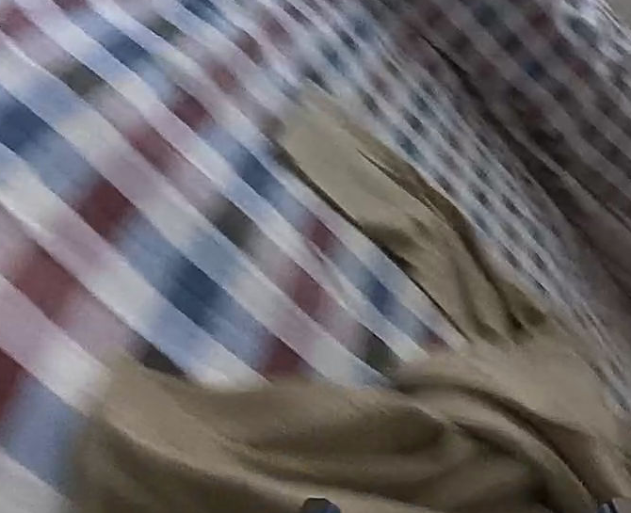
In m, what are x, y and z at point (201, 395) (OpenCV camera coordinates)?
(-0.037, 0.042, 0.178)

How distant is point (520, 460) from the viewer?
203 mm

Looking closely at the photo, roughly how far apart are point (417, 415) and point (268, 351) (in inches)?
2.74

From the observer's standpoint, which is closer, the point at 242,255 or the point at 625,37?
the point at 242,255

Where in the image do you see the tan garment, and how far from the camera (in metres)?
(382,465), 0.187 metres

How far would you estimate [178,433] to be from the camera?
158 millimetres

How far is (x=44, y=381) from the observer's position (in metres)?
0.14

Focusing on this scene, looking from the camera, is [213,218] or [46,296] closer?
[46,296]

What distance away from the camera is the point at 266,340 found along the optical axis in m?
0.24

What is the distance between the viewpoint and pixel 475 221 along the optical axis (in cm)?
50.3

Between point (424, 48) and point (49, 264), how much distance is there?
576mm

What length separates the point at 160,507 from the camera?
13.7 cm

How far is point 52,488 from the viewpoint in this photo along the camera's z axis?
0.13 metres

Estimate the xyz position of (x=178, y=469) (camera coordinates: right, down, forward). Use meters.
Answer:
(-0.037, 0.052, 0.141)

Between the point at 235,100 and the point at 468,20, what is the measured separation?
0.44m

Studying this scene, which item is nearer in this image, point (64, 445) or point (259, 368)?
point (64, 445)

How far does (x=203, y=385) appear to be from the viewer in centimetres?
19.5

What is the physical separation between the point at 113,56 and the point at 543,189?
2.181ft
